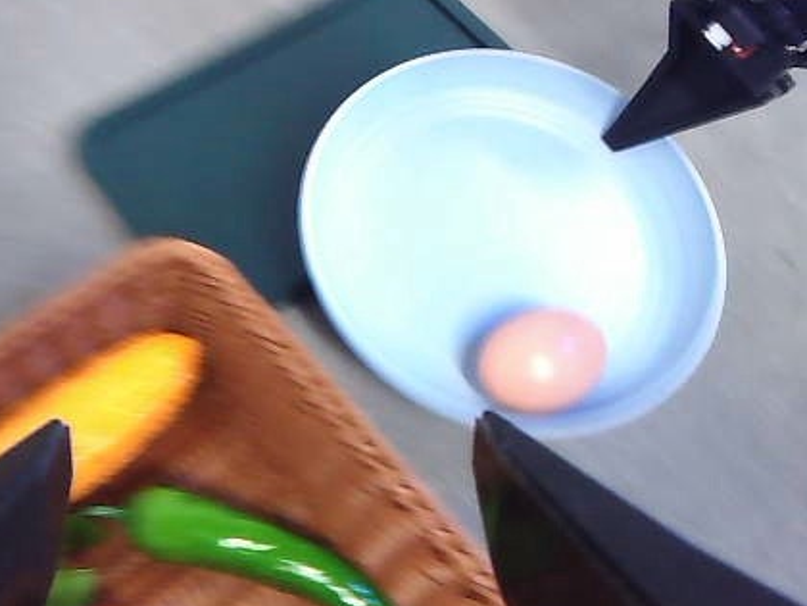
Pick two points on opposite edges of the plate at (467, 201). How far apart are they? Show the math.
Actual size: about 21.8 cm
Opposite edges: (300, 203), (722, 277)
Size in pixels = sqrt((722 - 300)^2 + (277 - 203)^2) = 428 px
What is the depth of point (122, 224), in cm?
50.7
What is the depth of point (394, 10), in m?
0.593
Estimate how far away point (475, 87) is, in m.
0.510
